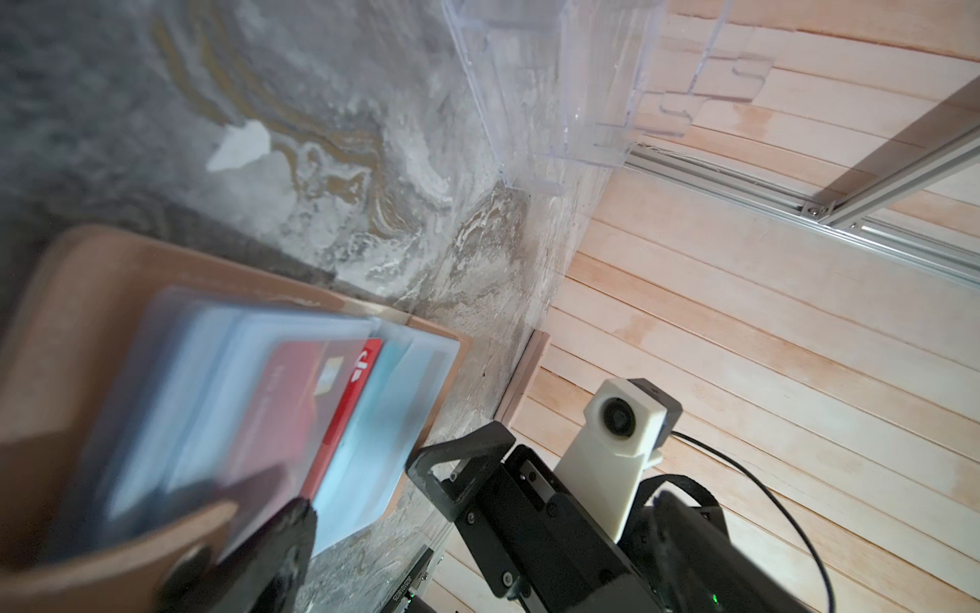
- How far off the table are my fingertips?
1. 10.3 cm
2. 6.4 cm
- 2
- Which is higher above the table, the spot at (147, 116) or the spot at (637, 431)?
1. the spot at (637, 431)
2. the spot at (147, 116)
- 1
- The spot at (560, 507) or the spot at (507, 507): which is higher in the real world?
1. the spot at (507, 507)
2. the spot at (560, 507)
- 2
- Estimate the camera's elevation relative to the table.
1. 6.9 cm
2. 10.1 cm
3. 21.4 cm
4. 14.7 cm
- 1
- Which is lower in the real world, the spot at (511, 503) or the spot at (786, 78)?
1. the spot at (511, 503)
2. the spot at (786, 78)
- 1
